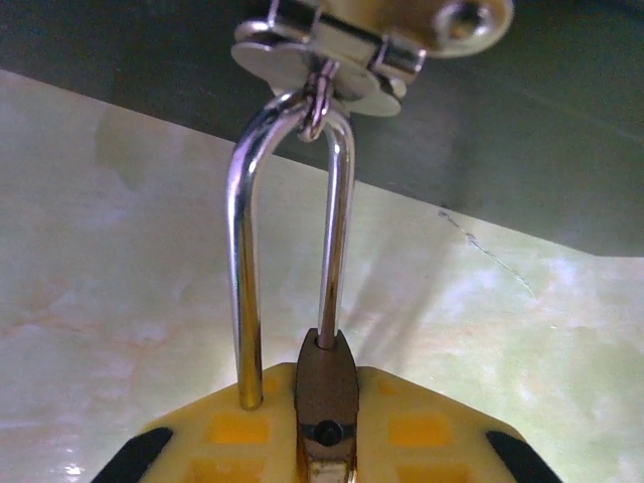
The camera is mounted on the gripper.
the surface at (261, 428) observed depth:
7 cm
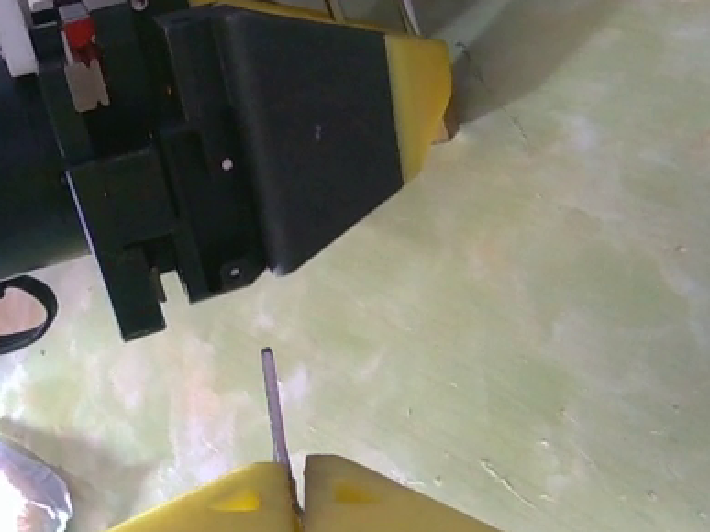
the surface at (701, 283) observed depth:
16 cm
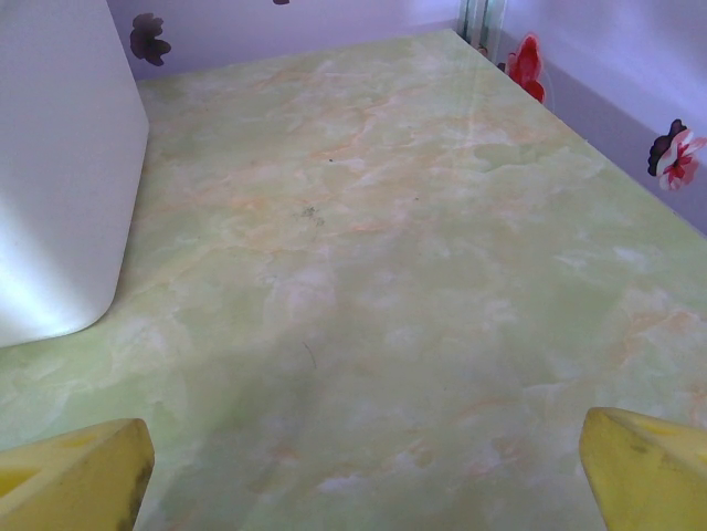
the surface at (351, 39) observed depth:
42 cm
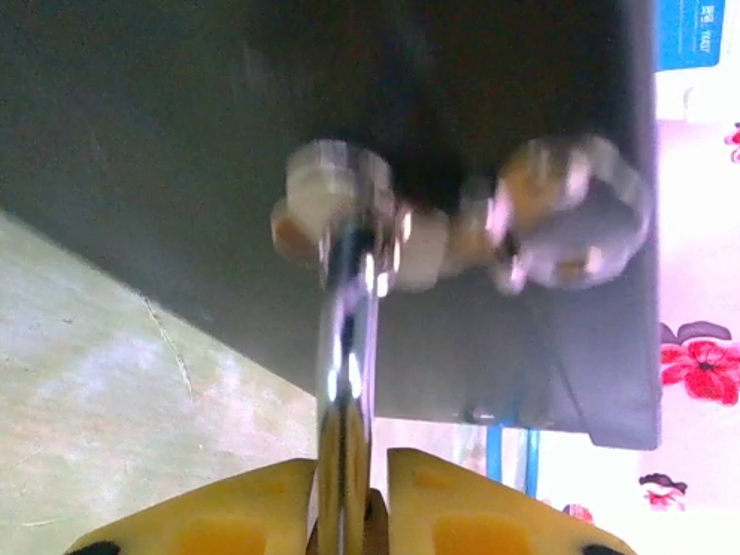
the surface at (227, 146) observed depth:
7 cm
